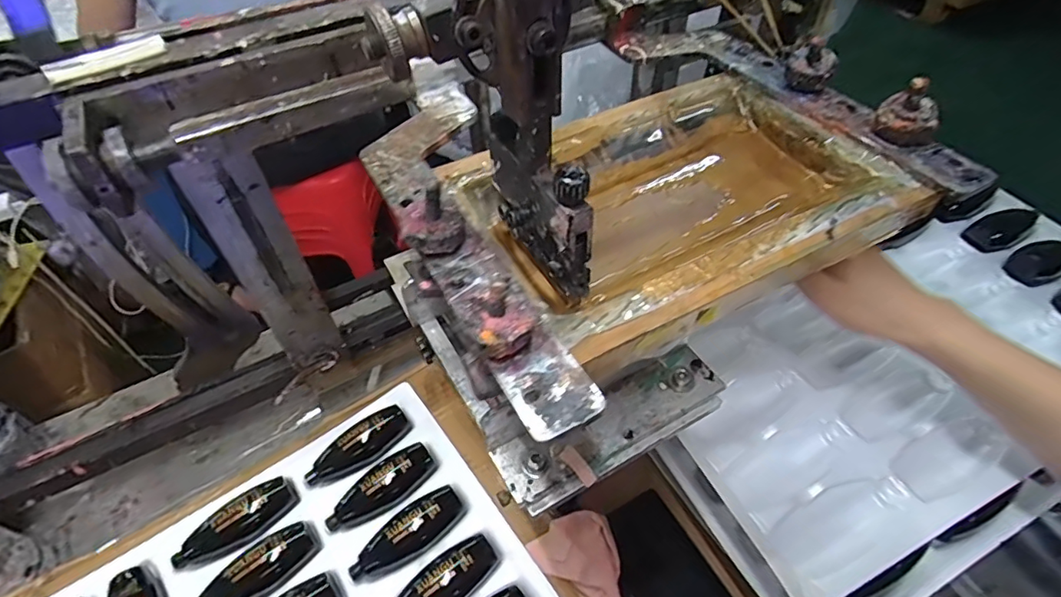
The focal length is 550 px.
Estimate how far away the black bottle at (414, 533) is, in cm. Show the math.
Endpoints: (352, 579), (458, 496)
Real span ≈ 11.2 cm
Span in the image = √((458 − 352)² + (579 − 496)²) = 135 px
Distance = focal length × real span ÷ span in the image = 550 × 11.2 ÷ 135 = 45.6 cm
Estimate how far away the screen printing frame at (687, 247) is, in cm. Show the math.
Endpoints: (560, 336), (896, 164)
Real span ≈ 22.0 cm
Span in the image = √((896 − 560)² + (336 − 164)²) = 377 px
Distance = focal length × real span ÷ span in the image = 550 × 22.0 ÷ 377 = 32.1 cm
